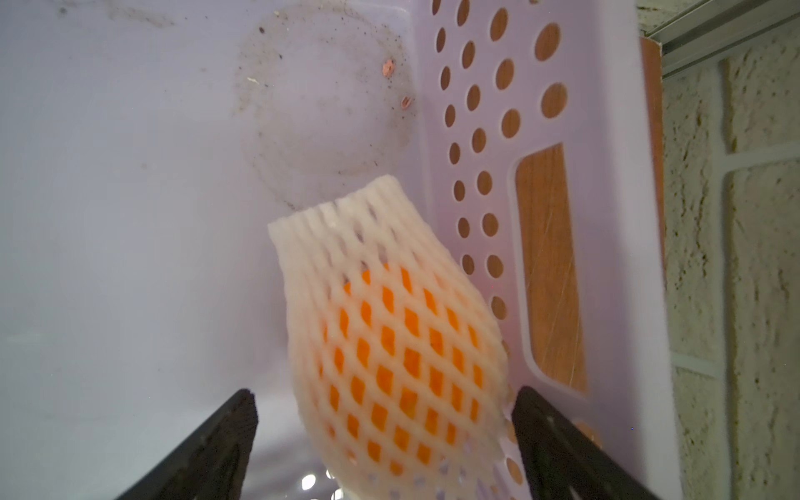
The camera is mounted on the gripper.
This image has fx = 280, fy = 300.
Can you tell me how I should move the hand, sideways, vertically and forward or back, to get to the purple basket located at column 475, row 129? 3.1 centimeters right, then 7.7 centimeters up, then 4.6 centimeters forward.
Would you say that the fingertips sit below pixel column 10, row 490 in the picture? No.
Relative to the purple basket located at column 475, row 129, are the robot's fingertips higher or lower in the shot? Lower.
